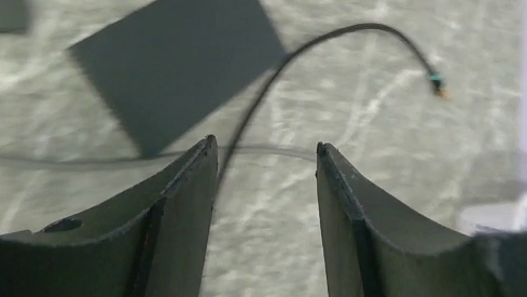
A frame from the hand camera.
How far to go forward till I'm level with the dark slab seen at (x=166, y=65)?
14.5 centimetres
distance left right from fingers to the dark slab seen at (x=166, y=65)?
left by 8.6 centimetres
